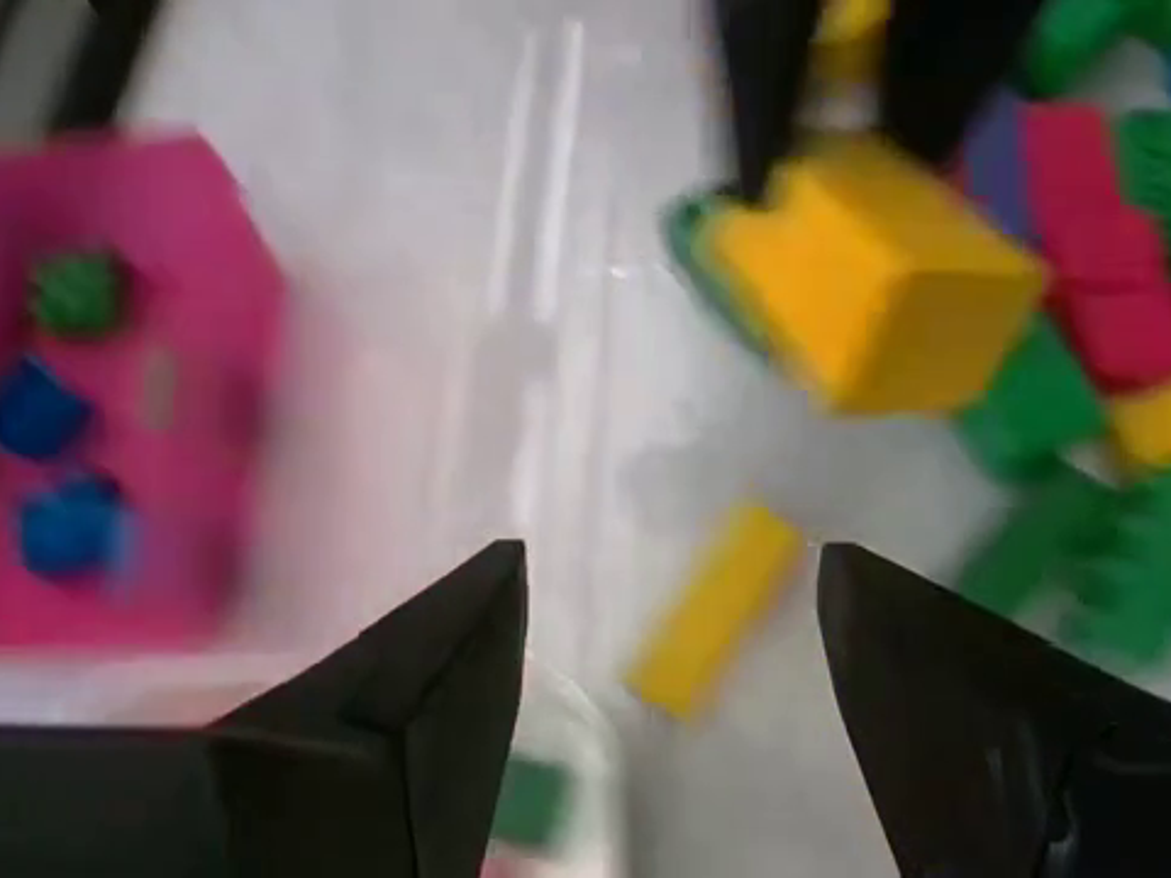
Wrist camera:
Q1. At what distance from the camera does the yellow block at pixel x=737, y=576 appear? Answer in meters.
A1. Estimated at 0.255 m.

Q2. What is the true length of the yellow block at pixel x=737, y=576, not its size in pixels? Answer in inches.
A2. Around 2.8 in long.

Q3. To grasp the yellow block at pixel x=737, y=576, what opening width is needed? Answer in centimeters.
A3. The yellow block at pixel x=737, y=576: about 2.5 cm.

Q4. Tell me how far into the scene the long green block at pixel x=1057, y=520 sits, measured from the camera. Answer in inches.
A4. About 9.7 in.

